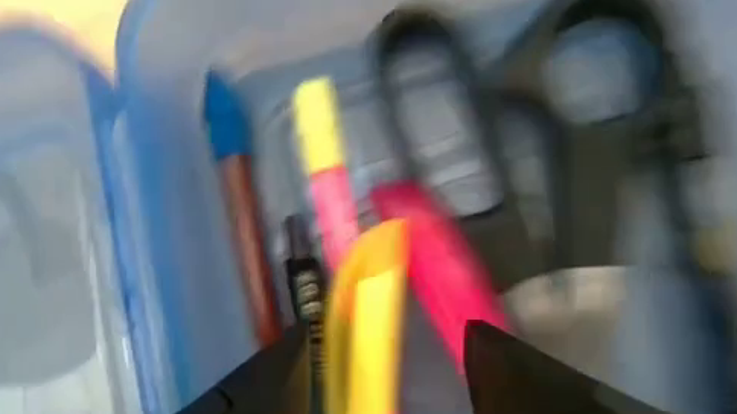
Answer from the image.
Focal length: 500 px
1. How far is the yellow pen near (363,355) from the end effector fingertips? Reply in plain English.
The distance separating the yellow pen near (363,355) from the fingertips is 7 millimetres.
